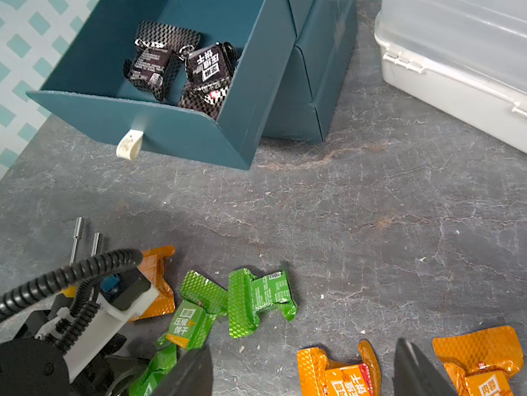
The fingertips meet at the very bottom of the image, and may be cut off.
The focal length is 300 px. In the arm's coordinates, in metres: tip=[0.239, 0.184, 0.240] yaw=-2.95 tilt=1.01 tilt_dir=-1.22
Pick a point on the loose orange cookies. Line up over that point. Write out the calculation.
Loose orange cookies: pixel (340, 387)
Where the gripper would land: (353, 384)
Error right in the image: about -0.012 m
Error up in the image: about -0.003 m
Image right, in the arm's axes = (cos(yaw), sin(yaw)) = (cos(-2.95), sin(-2.95)) = (-0.982, -0.190)
Image up, in the arm's axes = (-sin(yaw), cos(yaw)) = (0.190, -0.982)
Move = error right * image right + error up * image up = -0.012 * (-0.982, -0.190) + (-0.003) * (0.190, -0.982) = (0.011, 0.005) m
New position = tip + move = (0.239, 0.184) + (0.011, 0.005) = (0.250, 0.189) m
Distance to move = sqrt(0.011^2 + 0.005^2) = 0.012 m
Lined up before moving (within 0.02 m)? 0.012 < 0.02, so yes
